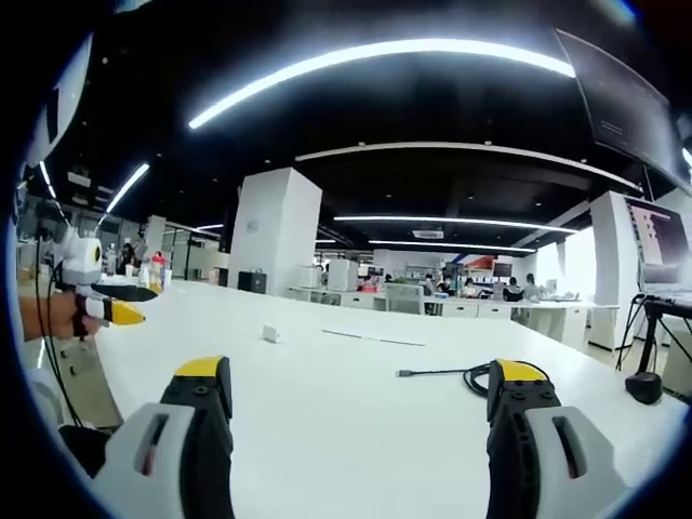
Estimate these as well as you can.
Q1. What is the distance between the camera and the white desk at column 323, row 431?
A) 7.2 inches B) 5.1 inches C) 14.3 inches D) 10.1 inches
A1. A)

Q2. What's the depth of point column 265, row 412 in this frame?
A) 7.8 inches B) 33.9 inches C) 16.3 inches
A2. A)

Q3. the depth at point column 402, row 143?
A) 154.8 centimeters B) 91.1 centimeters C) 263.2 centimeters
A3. C)

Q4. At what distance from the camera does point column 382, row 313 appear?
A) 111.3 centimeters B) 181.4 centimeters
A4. A)

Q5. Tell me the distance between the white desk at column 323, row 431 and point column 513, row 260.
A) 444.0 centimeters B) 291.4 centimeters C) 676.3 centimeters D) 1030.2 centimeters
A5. C)

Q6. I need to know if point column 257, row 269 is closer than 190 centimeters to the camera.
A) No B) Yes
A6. A)

